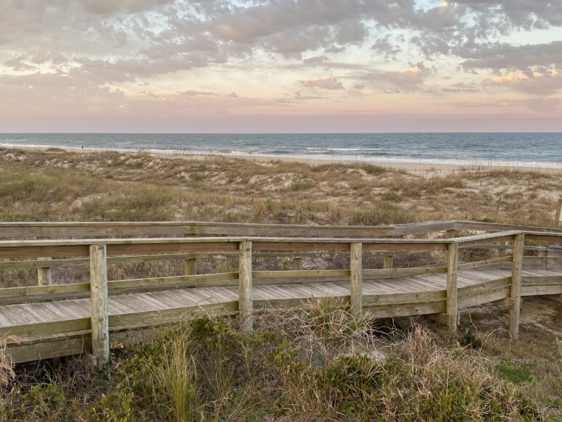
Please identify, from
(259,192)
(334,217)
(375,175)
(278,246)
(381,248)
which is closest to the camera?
(278,246)

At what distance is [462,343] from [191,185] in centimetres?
2333

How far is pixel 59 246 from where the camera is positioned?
460 cm

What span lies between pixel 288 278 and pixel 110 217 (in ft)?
30.2

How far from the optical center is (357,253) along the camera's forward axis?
6354mm

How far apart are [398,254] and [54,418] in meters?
9.22

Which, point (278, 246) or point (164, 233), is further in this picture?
point (164, 233)

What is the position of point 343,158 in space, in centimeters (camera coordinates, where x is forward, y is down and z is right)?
(6377, -659, 780)

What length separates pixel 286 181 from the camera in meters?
28.5

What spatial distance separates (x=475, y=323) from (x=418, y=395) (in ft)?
18.3

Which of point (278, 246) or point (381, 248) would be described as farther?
point (381, 248)

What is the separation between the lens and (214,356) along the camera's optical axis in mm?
4940

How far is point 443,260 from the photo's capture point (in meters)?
12.2

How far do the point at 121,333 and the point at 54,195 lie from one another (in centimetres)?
1478

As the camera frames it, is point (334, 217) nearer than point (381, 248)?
No

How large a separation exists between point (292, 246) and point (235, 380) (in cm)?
175

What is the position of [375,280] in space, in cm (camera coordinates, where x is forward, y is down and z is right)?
(847, 114, 157)

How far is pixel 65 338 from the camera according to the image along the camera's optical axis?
5.00 metres

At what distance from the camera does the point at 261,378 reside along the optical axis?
4.94m

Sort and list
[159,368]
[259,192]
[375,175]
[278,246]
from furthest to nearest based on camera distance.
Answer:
[375,175]
[259,192]
[278,246]
[159,368]

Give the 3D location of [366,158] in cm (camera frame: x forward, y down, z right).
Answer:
(6440, -665, 1080)

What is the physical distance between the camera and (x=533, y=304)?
34.9 feet

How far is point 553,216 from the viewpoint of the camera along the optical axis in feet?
65.3
